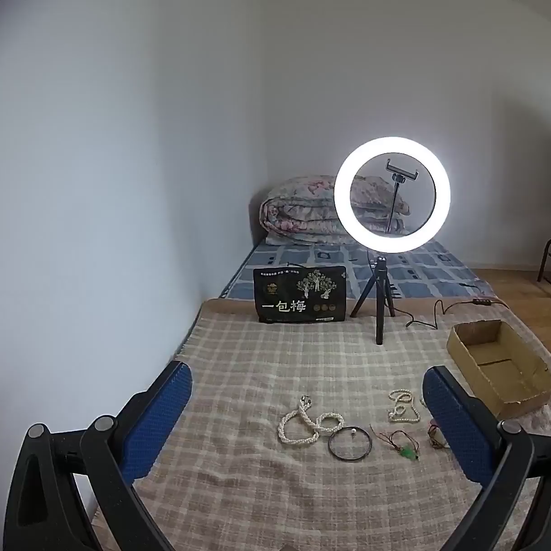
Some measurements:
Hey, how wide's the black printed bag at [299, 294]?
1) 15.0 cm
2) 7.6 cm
1) 15.0 cm
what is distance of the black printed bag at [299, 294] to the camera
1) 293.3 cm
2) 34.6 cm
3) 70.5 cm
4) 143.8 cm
3) 70.5 cm
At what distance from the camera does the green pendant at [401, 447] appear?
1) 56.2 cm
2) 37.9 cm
2) 37.9 cm
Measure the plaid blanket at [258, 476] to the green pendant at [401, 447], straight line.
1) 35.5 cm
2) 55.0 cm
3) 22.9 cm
3) 22.9 cm
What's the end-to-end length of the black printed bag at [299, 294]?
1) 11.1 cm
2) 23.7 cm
2) 23.7 cm
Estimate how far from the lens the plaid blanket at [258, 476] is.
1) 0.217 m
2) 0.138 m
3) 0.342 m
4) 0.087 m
3) 0.342 m
